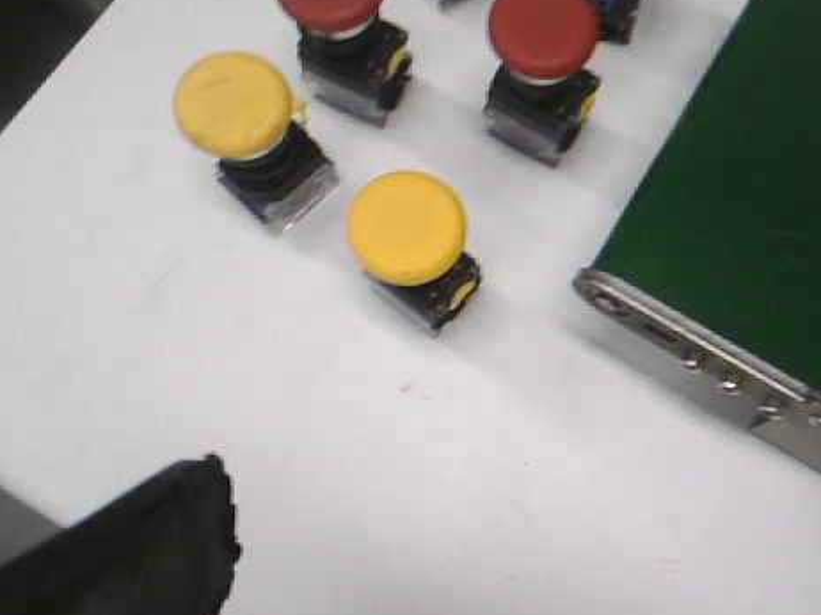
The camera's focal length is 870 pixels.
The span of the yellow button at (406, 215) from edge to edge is 0.037 m.
